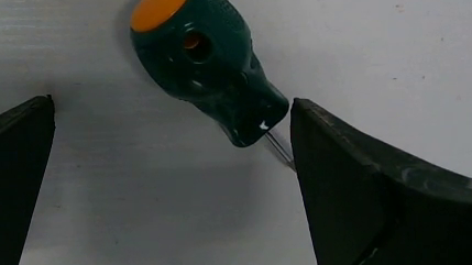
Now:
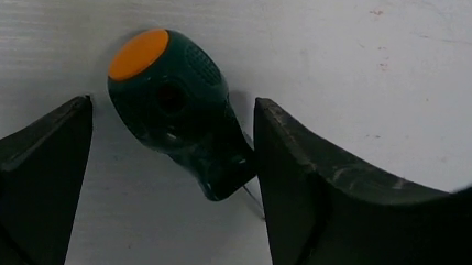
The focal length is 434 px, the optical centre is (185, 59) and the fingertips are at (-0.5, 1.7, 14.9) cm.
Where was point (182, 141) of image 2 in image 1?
[208, 88]
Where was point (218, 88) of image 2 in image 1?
[242, 33]
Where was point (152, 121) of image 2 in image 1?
[178, 70]
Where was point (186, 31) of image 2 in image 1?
out of view
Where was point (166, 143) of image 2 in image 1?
[192, 91]
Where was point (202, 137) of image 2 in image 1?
[229, 84]
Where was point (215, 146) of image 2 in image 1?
[241, 92]
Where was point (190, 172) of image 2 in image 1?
[216, 119]
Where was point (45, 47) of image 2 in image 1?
[62, 5]
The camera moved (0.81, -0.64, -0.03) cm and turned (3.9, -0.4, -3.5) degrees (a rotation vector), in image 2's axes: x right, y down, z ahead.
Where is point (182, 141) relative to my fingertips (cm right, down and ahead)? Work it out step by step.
Match in image 1: (208, 88)
Lens distortion: small
Corrected for the turn = (208, 88) rotated by (-3.9, 0.4, 3.5) degrees = (208, 119)
Parallax in x = 208 - 182 = 26 px
Pixels from centre = 208 - 185 = 23 px
Depth = (focal length * move right - pixels from centre * move ahead) / parallax = (434 * 0.81 - 23 * (-0.03)) / 26 = (351.54 - (-0.69)) / 26 = 352.23 / 26 = 13.5 cm
Right of the camera = (x - centre x) * depth / focal length = (182 - 185) * 13.5 / 434 = -0.1 cm
Down from the camera = (y - centre y) * depth / focal length = (141 - 59) * 13.5 / 434 = 2.6 cm
From the fingertips = (right, down, depth) - fingertips = (-0.1, 2.6, 13.5) - (-0.5, 1.7, 14.9) = (0.4, 0.9, -1.4) cm
Between the fingers? yes
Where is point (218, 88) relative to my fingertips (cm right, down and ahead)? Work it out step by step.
Match in image 1: (242, 33)
Lens distortion: small
Corrected for the turn = (242, 33) rotated by (-3.9, 0.4, 3.5) degrees = (246, 66)
Parallax in x = 246 - 218 = 28 px
Pixels from centre = 246 - 185 = 61 px
Depth = (focal length * move right - pixels from centre * move ahead) / parallax = (434 * 0.81 - 61 * (-0.03)) / 28 = (351.54 - (-1.83)) / 28 = 353.37 / 28 = 12.6 cm
Right of the camera = (x - centre x) * depth / focal length = (218 - 185) * 12.6 / 434 = 1.0 cm
Down from the camera = (y - centre y) * depth / focal length = (88 - 59) * 12.6 / 434 = 0.8 cm
From the fingertips = (right, down, depth) - fingertips = (1.0, 0.8, 12.6) - (-0.5, 1.7, 14.9) = (1.5, -0.9, -2.3) cm
Between the fingers? no
